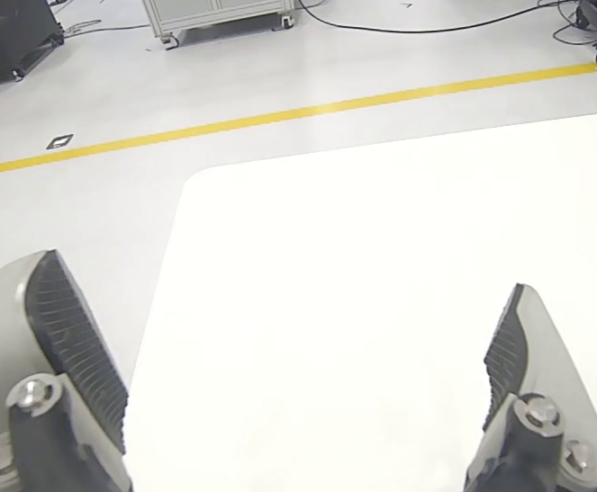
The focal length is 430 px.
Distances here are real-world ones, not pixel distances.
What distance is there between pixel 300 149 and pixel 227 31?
1789 mm

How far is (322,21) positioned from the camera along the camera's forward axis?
9.496 feet

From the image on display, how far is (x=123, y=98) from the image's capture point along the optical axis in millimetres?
2576

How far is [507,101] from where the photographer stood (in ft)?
5.851

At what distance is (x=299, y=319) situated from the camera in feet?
1.063

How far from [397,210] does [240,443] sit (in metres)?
0.237

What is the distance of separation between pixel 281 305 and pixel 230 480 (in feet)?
0.432

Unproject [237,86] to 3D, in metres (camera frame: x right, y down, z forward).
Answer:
(-0.333, -0.868, 2.386)

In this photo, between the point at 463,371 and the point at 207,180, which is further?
the point at 207,180

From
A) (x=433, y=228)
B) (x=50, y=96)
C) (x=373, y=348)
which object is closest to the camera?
(x=373, y=348)

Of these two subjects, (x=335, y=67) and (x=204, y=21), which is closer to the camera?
(x=335, y=67)

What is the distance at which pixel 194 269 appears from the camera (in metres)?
0.382

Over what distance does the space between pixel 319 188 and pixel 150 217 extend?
1371mm

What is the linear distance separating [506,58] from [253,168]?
2.058 metres

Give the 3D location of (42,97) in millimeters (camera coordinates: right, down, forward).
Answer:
(-1708, -992, 2881)

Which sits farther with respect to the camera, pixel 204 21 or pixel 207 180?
pixel 204 21

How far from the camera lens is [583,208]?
35.2 cm

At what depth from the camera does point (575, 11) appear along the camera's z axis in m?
2.134

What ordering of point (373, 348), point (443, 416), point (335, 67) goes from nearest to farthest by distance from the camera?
point (443, 416)
point (373, 348)
point (335, 67)

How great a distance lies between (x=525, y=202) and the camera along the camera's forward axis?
369 millimetres

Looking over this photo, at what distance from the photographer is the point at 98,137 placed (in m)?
2.268

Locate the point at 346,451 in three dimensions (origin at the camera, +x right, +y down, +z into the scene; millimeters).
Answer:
(29, 123, 250)

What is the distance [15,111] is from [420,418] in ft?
10.867
